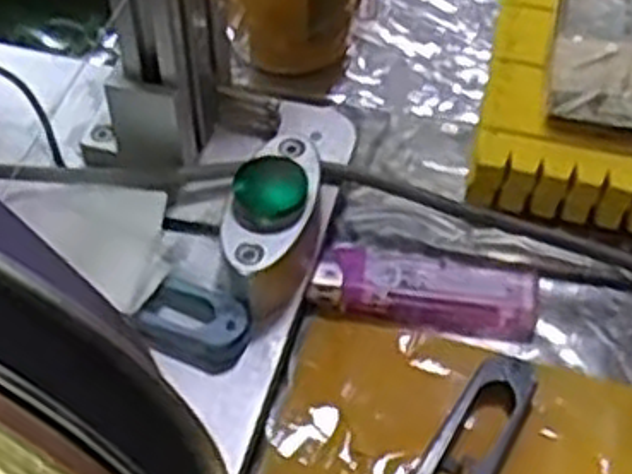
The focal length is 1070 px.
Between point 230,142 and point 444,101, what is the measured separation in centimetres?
9.9

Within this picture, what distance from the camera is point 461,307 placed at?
36.1cm

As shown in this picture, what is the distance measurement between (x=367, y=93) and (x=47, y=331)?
1.024ft

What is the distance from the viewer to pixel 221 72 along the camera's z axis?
38.3 centimetres

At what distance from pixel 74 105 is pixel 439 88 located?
148mm

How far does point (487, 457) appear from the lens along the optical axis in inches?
12.85

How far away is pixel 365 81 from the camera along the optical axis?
0.442 m

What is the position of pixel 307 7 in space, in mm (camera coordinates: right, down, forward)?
(-3, -88, 410)

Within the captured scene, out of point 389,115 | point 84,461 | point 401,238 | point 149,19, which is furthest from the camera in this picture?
point 389,115

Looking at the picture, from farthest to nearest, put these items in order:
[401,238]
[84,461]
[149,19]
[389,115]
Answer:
1. [389,115]
2. [401,238]
3. [149,19]
4. [84,461]

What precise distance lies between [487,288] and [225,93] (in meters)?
0.117

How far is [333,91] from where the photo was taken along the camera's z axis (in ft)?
1.441

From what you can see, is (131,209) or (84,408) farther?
(131,209)

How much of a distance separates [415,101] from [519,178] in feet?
0.226

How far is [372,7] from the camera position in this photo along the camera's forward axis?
0.468 metres

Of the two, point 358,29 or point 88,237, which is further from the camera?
point 358,29

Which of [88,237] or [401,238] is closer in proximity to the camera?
[88,237]

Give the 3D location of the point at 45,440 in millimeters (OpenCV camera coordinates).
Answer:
(-32, 24, 128)

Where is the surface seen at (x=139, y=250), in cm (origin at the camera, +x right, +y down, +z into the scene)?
(-5.7, 0.4, 34.2)

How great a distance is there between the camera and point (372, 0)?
1.545ft

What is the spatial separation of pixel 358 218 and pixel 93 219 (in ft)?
0.326

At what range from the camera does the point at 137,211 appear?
35.4cm

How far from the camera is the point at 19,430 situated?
126mm
